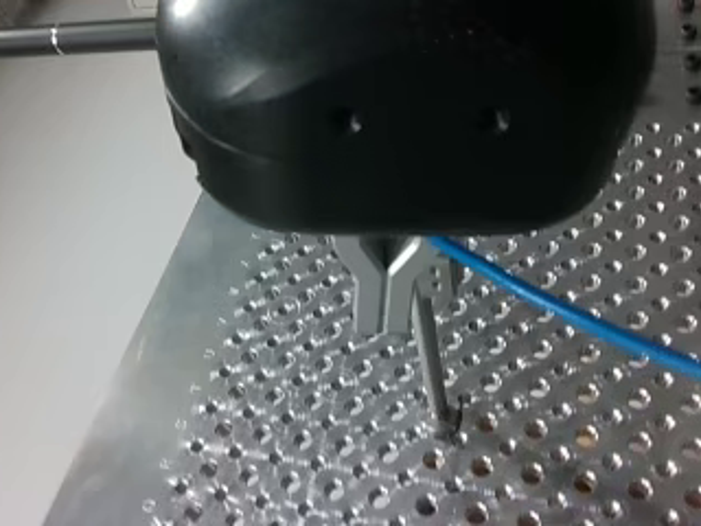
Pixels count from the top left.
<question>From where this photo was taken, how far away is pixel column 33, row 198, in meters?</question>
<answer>1.571 m</answer>
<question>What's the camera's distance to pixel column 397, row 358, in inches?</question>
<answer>12.5 in</answer>
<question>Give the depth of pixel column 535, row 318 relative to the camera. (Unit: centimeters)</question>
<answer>31.6 cm</answer>
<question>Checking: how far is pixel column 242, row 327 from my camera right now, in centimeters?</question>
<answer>34.7 cm</answer>
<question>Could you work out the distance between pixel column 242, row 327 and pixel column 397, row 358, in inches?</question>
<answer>3.4 in</answer>
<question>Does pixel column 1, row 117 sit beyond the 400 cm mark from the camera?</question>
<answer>Nope</answer>
